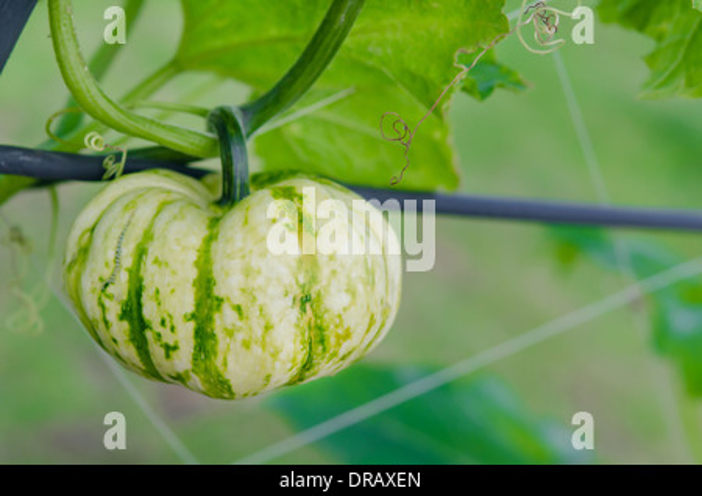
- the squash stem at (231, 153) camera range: 37.3 cm
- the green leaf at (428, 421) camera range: 66.1 cm
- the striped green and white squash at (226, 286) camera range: 35.7 cm
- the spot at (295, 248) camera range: 35.9 cm
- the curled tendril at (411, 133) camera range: 46.2 cm
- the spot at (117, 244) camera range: 36.7 cm
